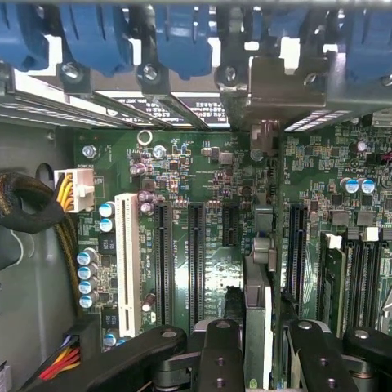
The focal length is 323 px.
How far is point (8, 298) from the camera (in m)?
0.151
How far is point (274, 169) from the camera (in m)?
0.193
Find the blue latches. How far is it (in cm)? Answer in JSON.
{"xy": [96, 36], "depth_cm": 6.8}
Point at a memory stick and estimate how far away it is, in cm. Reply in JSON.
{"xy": [333, 277], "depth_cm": 18.2}
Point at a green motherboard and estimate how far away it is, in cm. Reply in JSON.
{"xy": [227, 171], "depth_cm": 19.4}
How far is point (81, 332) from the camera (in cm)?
18.5
